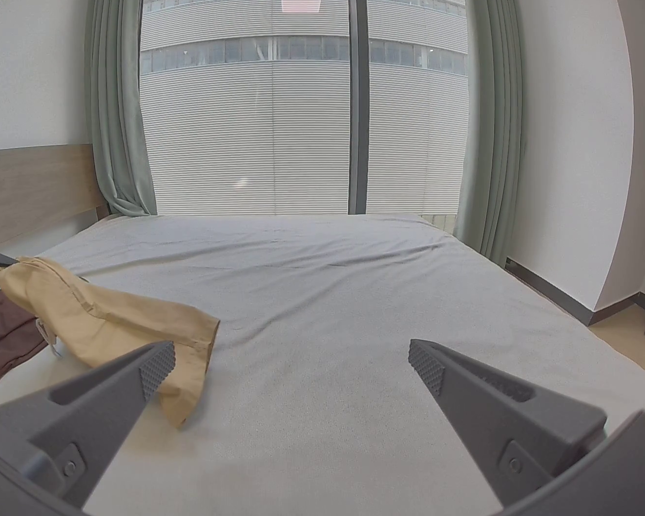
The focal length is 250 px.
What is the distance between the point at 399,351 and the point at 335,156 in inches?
50.76

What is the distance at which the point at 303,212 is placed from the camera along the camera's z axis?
1.605 m

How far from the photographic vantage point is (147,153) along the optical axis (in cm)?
122.1

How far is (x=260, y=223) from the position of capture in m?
1.305

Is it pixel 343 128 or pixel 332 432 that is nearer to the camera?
pixel 332 432

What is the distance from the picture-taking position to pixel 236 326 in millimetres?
552

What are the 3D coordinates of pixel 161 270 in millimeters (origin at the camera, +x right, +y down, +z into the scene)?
(-529, 57, 745)

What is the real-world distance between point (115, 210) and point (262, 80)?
1220mm

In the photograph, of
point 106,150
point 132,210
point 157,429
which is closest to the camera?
point 157,429

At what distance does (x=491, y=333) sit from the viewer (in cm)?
53.0

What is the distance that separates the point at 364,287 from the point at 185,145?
1.348m

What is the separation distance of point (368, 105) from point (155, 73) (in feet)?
4.406

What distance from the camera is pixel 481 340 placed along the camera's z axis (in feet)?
1.692

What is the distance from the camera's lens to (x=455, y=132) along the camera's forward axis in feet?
4.625

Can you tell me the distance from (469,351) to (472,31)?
5.738 feet

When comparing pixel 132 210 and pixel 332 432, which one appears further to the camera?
pixel 132 210

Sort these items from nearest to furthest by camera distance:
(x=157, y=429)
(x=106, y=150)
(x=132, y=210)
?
(x=157, y=429), (x=106, y=150), (x=132, y=210)

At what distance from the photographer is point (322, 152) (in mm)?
1475

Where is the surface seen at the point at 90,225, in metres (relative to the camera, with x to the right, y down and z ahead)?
(-1.403, -0.144, 1.153)

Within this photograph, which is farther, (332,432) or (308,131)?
(308,131)

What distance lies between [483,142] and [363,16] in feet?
3.375

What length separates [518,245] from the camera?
4.914 feet

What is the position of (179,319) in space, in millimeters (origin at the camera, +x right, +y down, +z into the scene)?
(-246, 116, 401)
